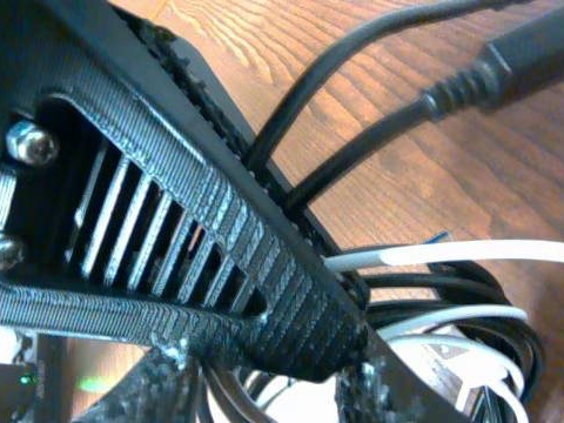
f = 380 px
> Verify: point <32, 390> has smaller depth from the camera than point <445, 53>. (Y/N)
N
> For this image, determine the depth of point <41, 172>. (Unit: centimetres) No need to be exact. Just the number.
6
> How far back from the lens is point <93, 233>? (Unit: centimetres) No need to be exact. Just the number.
7
